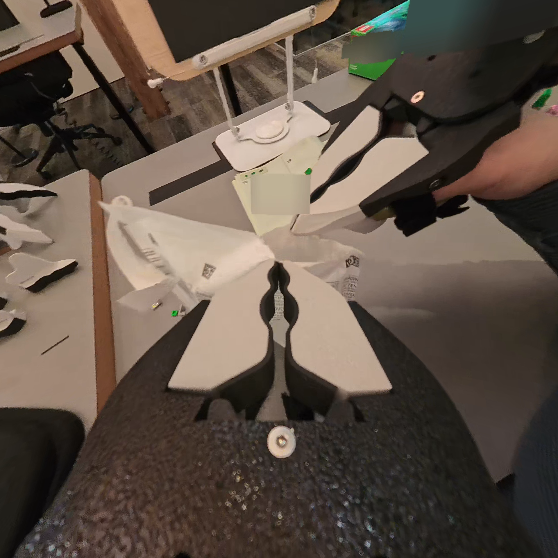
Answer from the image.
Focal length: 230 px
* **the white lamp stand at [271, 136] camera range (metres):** 0.50
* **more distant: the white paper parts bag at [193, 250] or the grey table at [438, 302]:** grey table
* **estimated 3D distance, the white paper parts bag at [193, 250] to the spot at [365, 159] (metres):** 0.12
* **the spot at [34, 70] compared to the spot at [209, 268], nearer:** spot at [209, 268]
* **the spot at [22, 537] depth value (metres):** 0.20
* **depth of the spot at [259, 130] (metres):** 0.51
